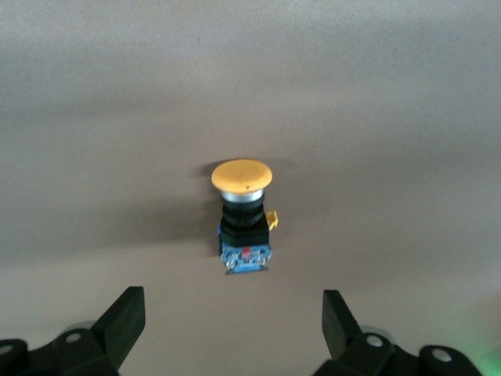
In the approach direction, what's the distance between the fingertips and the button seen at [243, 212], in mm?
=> It's 40 millimeters.
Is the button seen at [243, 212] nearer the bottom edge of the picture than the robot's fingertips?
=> No.
